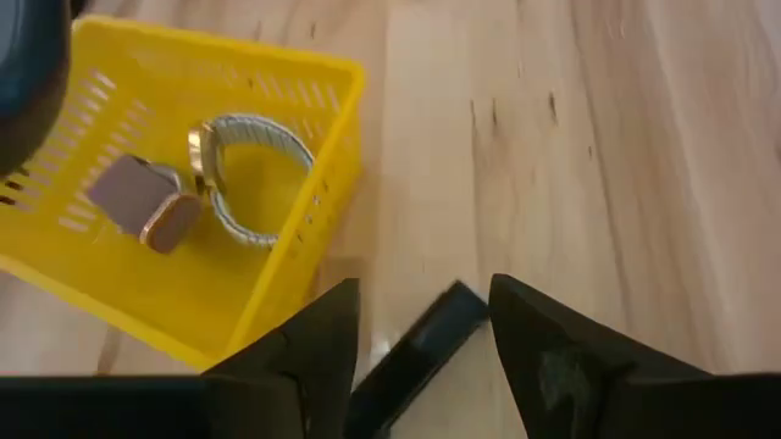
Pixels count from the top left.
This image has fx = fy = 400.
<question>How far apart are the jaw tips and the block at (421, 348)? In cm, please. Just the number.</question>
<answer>4.6</answer>
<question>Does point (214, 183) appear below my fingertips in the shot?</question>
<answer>no</answer>
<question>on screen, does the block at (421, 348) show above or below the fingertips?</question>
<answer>below</answer>
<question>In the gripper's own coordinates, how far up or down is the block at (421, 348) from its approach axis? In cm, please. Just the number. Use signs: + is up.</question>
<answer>-3.9</answer>
